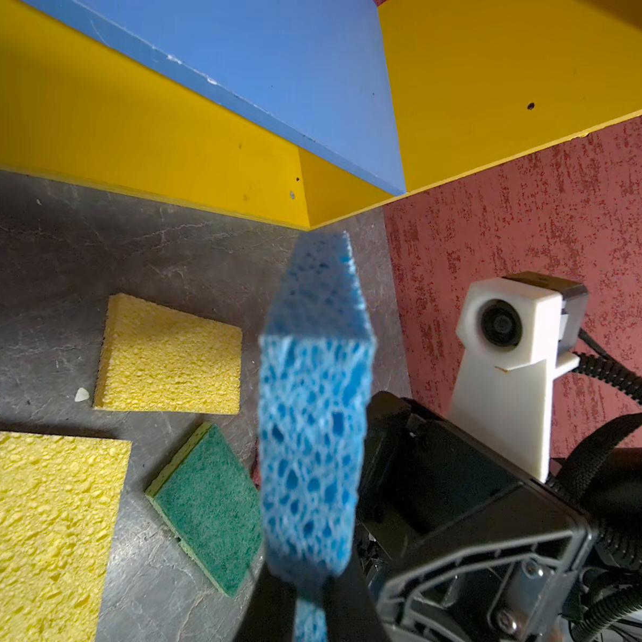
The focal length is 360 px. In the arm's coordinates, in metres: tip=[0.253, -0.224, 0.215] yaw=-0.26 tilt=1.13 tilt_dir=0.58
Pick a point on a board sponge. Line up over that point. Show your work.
Board sponge: at (170, 355)
Where the gripper would land: (26, 477)
Error right in the image ≈ 0.080 m
Error up in the image ≈ 0.075 m
Image right, in the arm's axes = (cos(yaw), sin(yaw)) = (cos(-0.26), sin(-0.26)) = (0.966, -0.257)
Image up, in the arm's axes = (-sin(yaw), cos(yaw)) = (0.257, 0.966)
Move = error right · image right + error up · image up = 0.080 · (0.966, -0.257) + 0.075 · (0.257, 0.966) = (0.097, 0.052) m
Target = tip + move = (0.253, -0.224) + (0.097, 0.052) = (0.350, -0.172) m
Length of the move = √(0.097² + 0.052²) = 0.110 m
Lined up already (within 0.02 m)? 0.110 ≥ 0.02, so no
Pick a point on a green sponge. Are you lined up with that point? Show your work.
Green sponge: at (202, 493)
Where the gripper would land: (26, 477)
Error right in the image ≈ 0.119 m
Error up in the image ≈ -0.022 m
Image right, in the arm's axes = (cos(yaw), sin(yaw)) = (cos(-0.26), sin(-0.26)) = (0.966, -0.257)
Image up, in the arm's axes = (-sin(yaw), cos(yaw)) = (0.257, 0.966)
Move = error right · image right + error up · image up = 0.119 · (0.966, -0.257) + (-0.022) · (0.257, 0.966) = (0.109, -0.052) m
Target = tip + move = (0.253, -0.224) + (0.109, -0.052) = (0.362, -0.276) m
Length of the move = √(0.109² + (-0.052)²) = 0.121 m
Lined up (within 0.02 m)? 0.121 ≥ 0.02, so no
